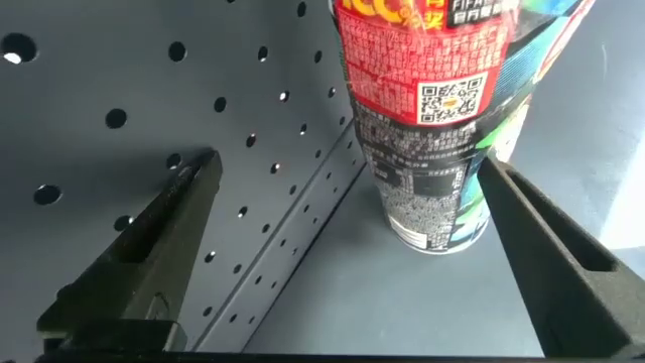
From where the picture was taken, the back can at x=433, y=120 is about 9.9 cm away.
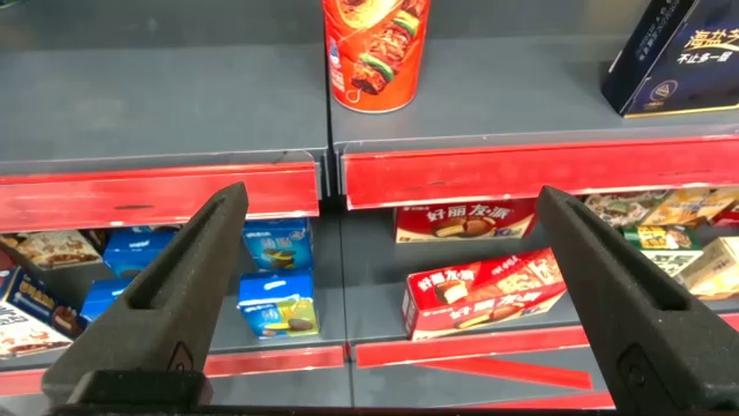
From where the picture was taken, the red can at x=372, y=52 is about 25.8 cm away.
